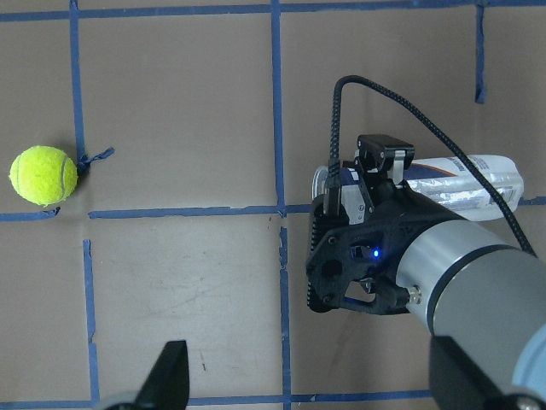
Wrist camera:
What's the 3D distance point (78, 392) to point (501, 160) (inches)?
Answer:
Around 22.2 inches.
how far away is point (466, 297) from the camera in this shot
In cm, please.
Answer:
Its depth is about 21.5 centimeters.
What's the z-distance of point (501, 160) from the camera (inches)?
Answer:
It's roughly 15.7 inches from the lens.
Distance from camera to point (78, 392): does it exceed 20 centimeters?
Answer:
Yes.
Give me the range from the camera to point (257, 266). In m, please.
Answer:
Estimated at 0.487 meters.
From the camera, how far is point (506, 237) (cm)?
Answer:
About 48.6 centimeters.
